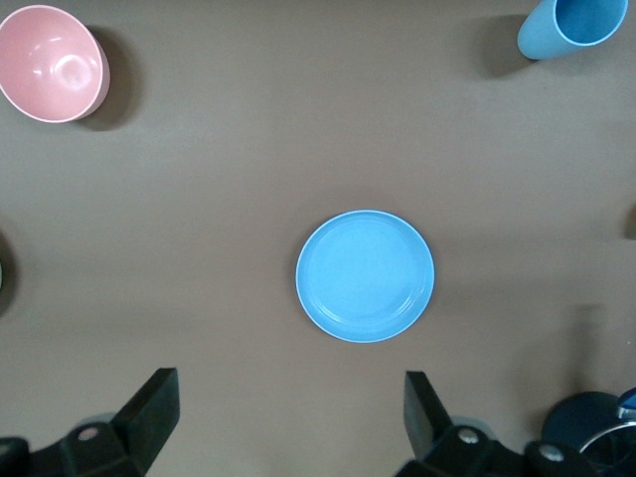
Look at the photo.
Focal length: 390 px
closer to viewer pixel <295, 403> vs pixel <518, 25>: pixel <518, 25>
lens-to-blue plate at <365, 275> distance: 57 centimeters
pixel <348, 262> depth from viewpoint: 56 centimeters
